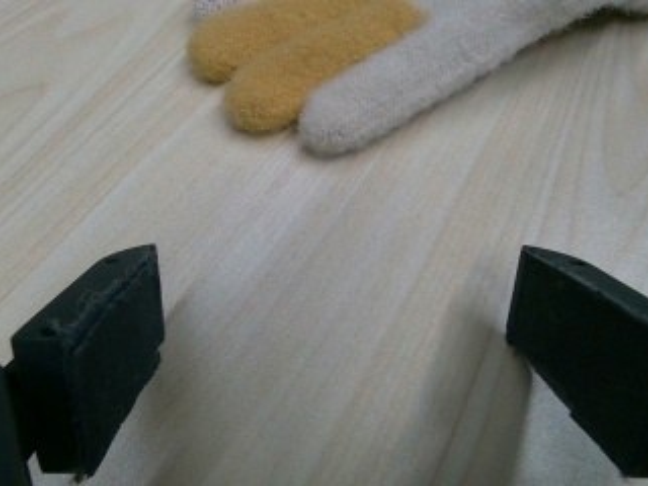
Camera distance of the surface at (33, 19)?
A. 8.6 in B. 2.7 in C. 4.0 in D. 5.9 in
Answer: D
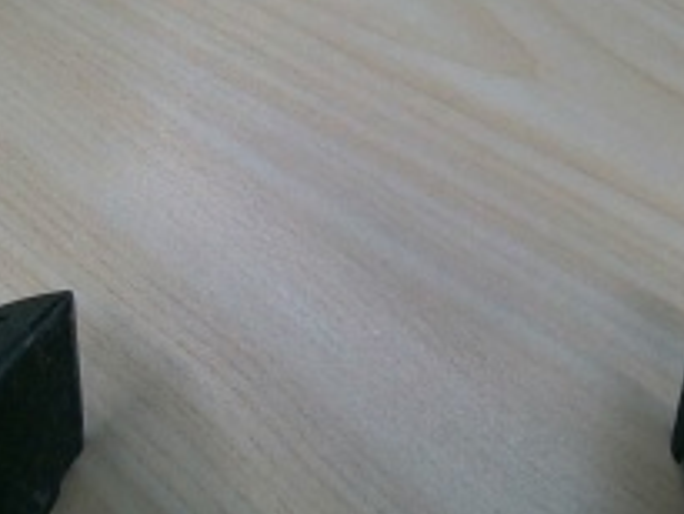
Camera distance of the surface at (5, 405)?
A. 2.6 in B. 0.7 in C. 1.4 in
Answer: A
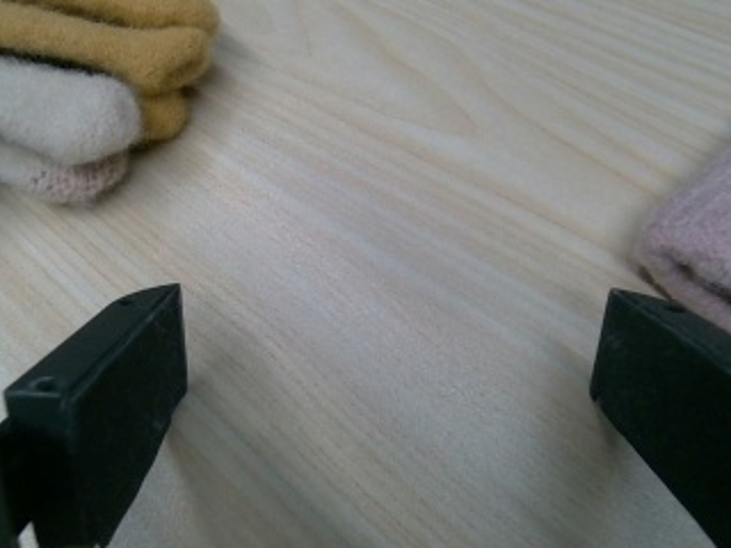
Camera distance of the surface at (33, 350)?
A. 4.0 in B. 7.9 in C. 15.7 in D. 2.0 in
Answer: A
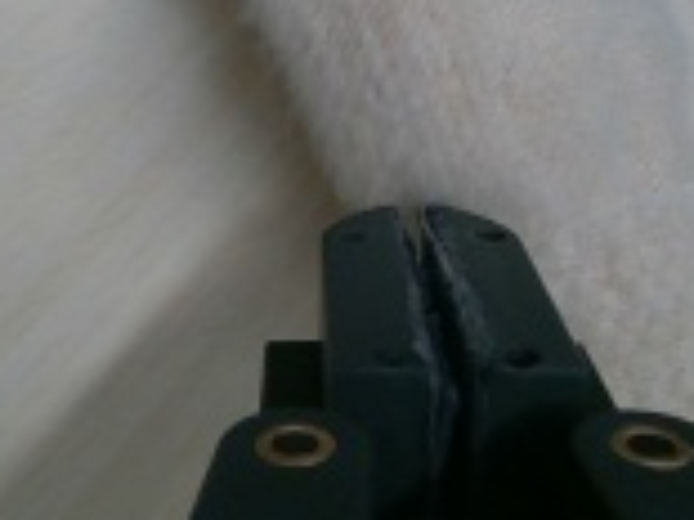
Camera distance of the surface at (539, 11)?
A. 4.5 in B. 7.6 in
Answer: A
